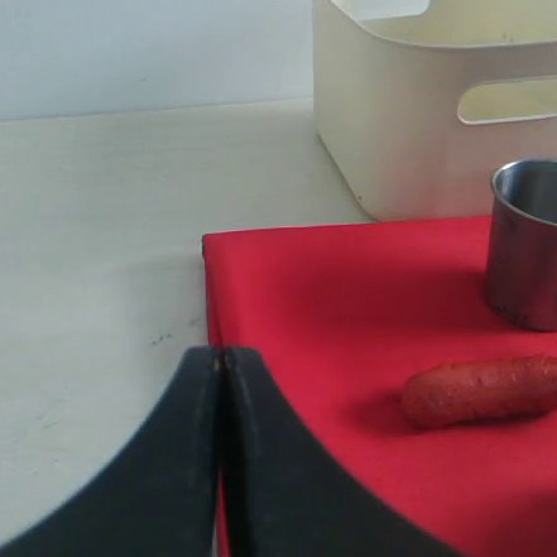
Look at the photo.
Is the cup sitting left or right of the fingertips? right
What's the depth to the cup in centimeters? Leave out the unit. 34.3
